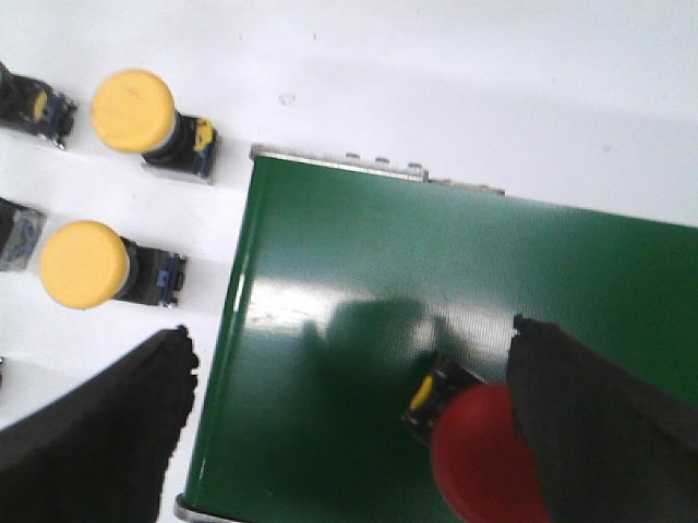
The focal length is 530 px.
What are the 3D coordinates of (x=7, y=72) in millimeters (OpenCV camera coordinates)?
(-170, -82, 268)

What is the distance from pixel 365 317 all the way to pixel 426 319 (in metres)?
0.026

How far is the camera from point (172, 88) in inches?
12.57

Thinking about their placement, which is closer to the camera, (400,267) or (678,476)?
(678,476)

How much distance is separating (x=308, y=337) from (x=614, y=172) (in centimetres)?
19.2

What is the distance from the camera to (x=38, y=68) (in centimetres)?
32.7

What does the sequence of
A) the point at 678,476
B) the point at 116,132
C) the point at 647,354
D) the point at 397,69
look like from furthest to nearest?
the point at 397,69 > the point at 116,132 > the point at 647,354 > the point at 678,476

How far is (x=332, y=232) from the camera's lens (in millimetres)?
231

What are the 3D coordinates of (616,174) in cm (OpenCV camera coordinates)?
(14.6, -3.4, 29.4)

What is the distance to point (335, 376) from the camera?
22.3cm

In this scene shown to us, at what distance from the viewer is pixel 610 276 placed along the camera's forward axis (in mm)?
220

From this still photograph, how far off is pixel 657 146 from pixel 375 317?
19.1 cm

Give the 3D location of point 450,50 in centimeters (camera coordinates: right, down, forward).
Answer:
(5.9, -10.8, 31.1)

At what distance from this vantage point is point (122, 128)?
0.238 meters

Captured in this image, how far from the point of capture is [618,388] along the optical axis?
3.22 inches

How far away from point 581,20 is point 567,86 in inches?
1.61

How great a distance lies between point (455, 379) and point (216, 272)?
0.151 m

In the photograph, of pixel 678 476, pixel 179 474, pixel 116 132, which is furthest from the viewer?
pixel 179 474

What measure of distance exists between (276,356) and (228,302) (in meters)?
0.032

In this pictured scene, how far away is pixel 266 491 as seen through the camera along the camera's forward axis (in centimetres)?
21.8

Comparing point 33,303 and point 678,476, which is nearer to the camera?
point 678,476

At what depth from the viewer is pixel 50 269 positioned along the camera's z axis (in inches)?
9.10

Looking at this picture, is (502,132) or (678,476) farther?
(502,132)
